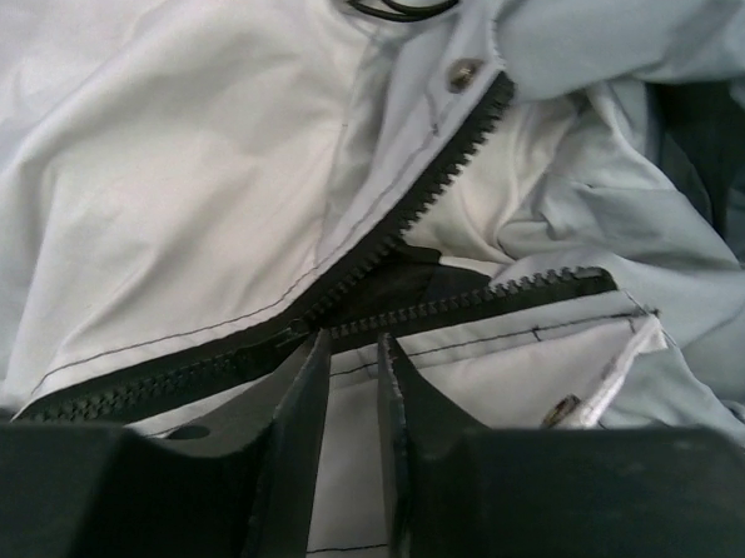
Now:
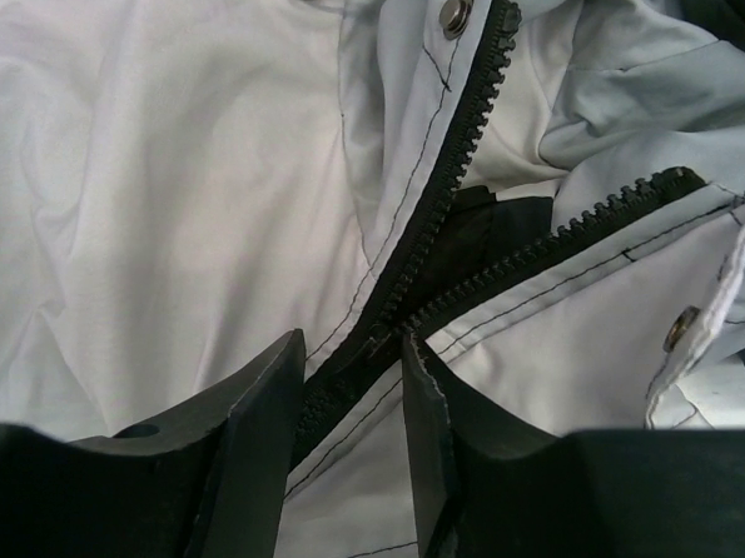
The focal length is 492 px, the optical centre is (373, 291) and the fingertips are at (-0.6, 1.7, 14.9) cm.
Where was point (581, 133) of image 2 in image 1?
[540, 232]
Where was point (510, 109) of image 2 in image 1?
[483, 188]
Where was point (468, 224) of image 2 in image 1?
[408, 276]
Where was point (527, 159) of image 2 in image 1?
[485, 239]
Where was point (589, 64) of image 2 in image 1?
[563, 172]
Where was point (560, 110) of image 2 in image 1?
[528, 206]
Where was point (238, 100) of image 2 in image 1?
[257, 76]
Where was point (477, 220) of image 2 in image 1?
[417, 275]
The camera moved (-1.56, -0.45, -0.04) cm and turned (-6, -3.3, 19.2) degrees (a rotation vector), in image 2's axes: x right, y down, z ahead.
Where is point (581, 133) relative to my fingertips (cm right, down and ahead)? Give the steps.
Match in image 1: (540, 232)
Lens distortion: small
Without the rotation = (540, 232) rotated by (6, 3.3, -19.2) degrees = (537, 119)
Disparity in x = 537 - 581 = -44 px
Pixels from centre = 537 - 373 = 164 px
Depth = (focal length * move right - pixels from centre * move ahead) / disparity = (492 * (-1.56) - 164 * (-0.04)) / (-44) = (-767.52 - (-6.56)) / (-44) = -760.96 / (-44) = 17.3 cm
Right of the camera = (x - centre x) * depth / focal length = (581 - 373) * 17.3 / 492 = 7.3 cm
Down from the camera = (y - centre y) * depth / focal length = (133 - 291) * 17.3 / 492 = -5.6 cm
Offset = (right, down, depth) - fingertips = (7.3, -5.6, 17.3) - (-0.6, 1.7, 14.9) = (7.9, -7.3, 2.4) cm
Would closing now pinch that exact spot? no
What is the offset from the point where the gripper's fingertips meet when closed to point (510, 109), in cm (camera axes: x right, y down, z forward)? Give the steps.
Match in image 1: (483, 188)
Lens distortion: small
Without the rotation = (483, 188) rotated by (6, 3.3, -19.2) degrees = (466, 95)
Disparity in x = 466 - 510 = -44 px
Pixels from centre = 466 - 373 = 93 px
Depth = (focal length * move right - pixels from centre * move ahead) / disparity = (492 * (-1.56) - 93 * (-0.04)) / (-44) = (-767.52 - (-3.72)) / (-44) = -763.8 / (-44) = 17.4 cm
Right of the camera = (x - centre x) * depth / focal length = (510 - 373) * 17.4 / 492 = 4.8 cm
Down from the camera = (y - centre y) * depth / focal length = (109 - 291) * 17.4 / 492 = -6.4 cm
Offset = (right, down, depth) - fingertips = (4.8, -6.4, 17.4) - (-0.6, 1.7, 14.9) = (5.4, -8.1, 2.5) cm
Would closing now pinch that exact spot? no
